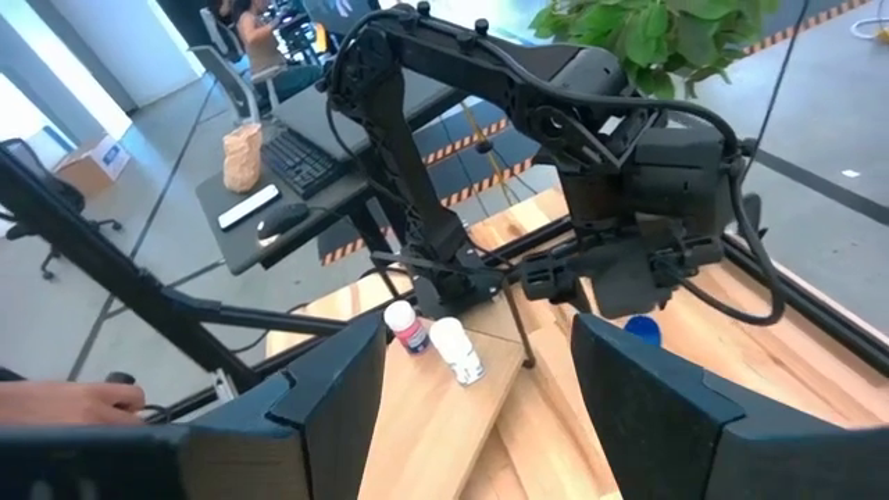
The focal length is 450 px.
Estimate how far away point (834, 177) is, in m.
1.780
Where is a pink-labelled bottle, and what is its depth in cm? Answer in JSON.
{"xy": [399, 317], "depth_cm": 59.8}
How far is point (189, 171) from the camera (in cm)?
426.5
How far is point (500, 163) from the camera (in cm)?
254.6
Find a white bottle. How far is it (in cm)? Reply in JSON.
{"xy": [449, 338], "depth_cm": 52.9}
